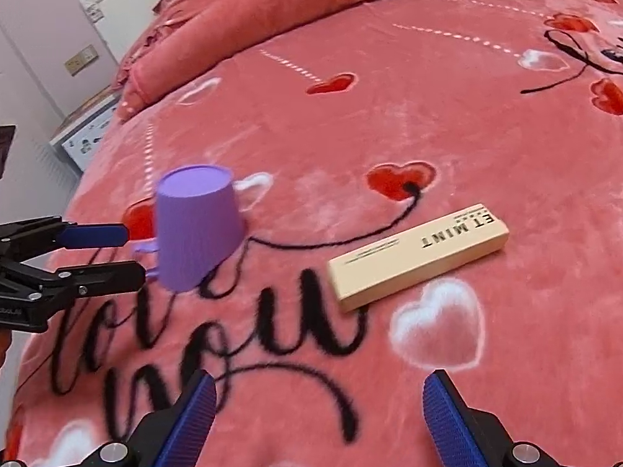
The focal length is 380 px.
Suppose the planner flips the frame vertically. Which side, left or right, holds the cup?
left
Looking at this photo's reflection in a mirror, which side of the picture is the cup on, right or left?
right
